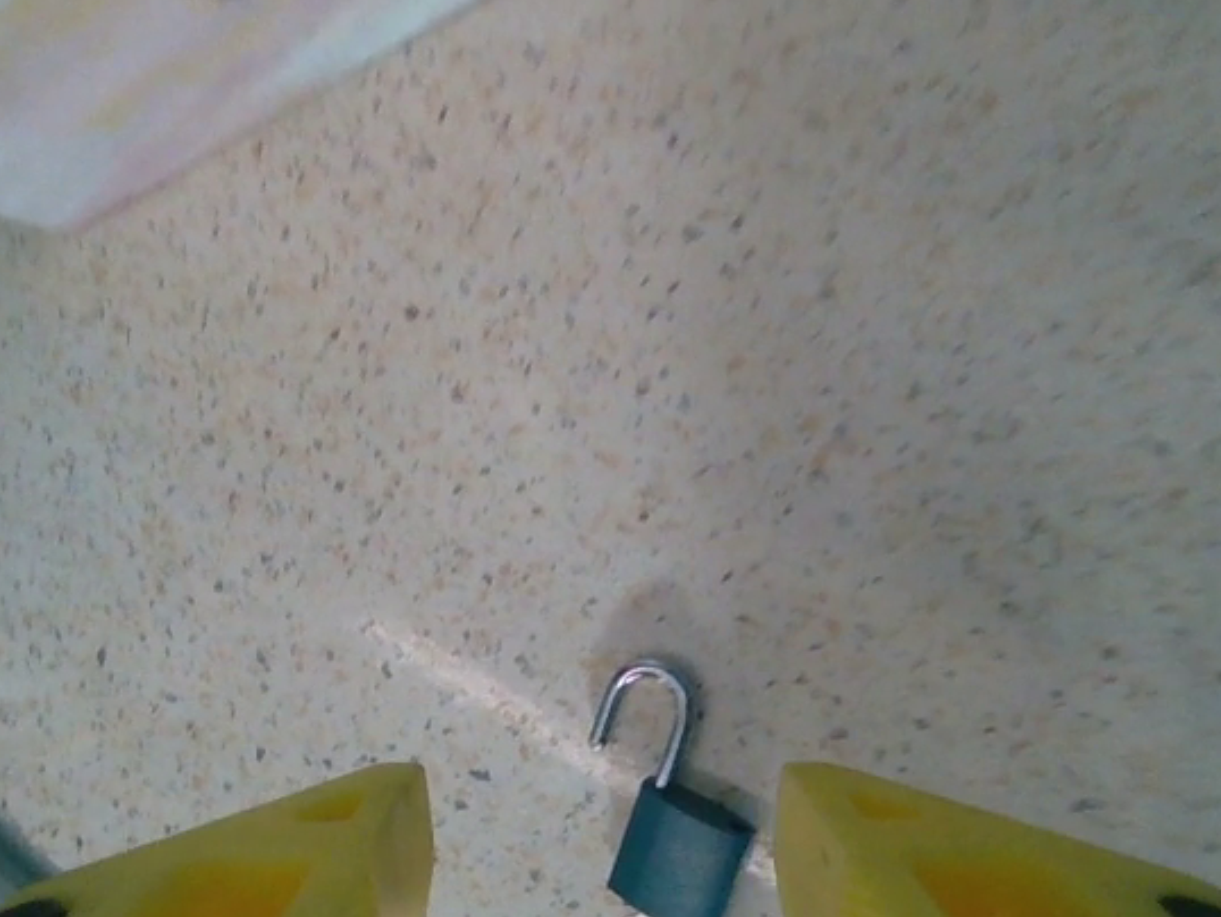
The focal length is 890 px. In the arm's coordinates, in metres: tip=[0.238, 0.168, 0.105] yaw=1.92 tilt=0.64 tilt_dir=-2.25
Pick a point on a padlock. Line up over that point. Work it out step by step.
Padlock: pixel (684, 843)
Where the gripper would land: (765, 678)
Offset right in the picture: about -0.016 m
Offset up in the picture: about -0.032 m
Picture right, in the arm's axes = (cos(yaw), sin(yaw)) = (cos(1.92), sin(1.92)) = (-0.342, 0.940)
Picture up, in the arm's axes = (-sin(yaw), cos(yaw)) = (-0.940, -0.342)
Move = offset right * picture right + offset up * picture up = -0.016 * (-0.342, 0.940) + (-0.032) * (-0.940, -0.342) = (0.036, -0.004) m
Goal = tip + move = (0.238, 0.168) + (0.036, -0.004) = (0.274, 0.164) m
Distance to move = sqrt(0.036^2 + (-0.004)^2) = 0.036 m
Lined up before the move (within 0.02 m)? 0.036 >= 0.02, so no
